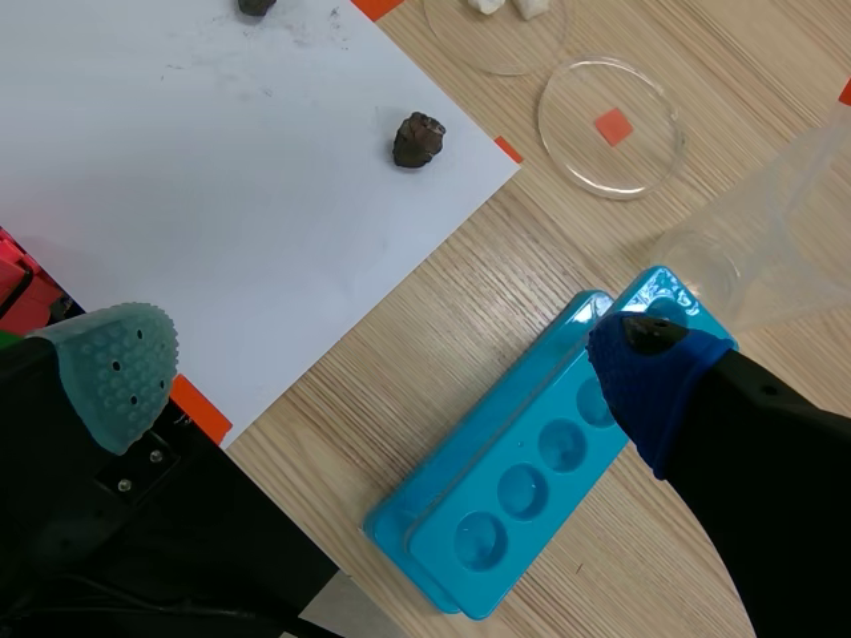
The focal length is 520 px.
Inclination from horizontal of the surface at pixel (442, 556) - 5°
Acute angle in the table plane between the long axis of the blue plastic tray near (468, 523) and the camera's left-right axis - 46°
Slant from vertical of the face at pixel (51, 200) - 89°
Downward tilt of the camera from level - 74°
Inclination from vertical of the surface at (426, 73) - 90°
